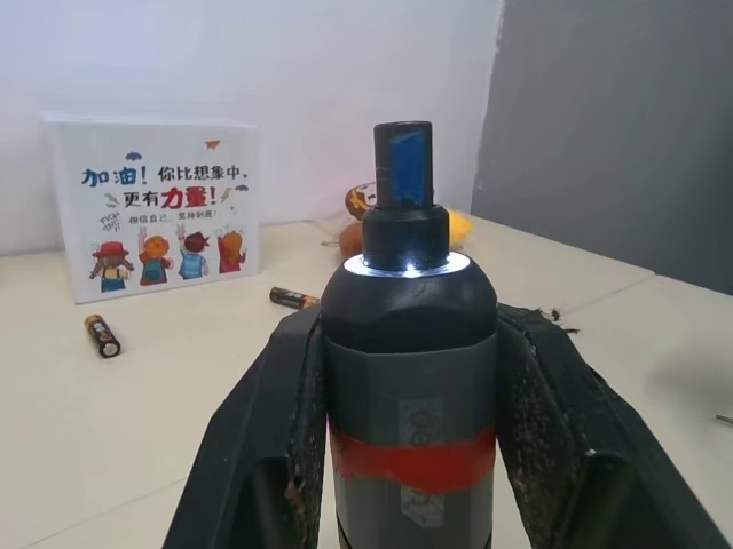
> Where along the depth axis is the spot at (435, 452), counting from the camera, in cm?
Roughly 7.9 centimeters from the viewpoint.
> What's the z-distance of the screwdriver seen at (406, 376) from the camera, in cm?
It's 7.6 centimeters away.
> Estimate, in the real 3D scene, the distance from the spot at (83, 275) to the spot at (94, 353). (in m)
0.096 meters or so.
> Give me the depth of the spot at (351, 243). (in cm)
Close to 51.1 centimeters.
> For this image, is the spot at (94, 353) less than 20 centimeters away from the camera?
nope
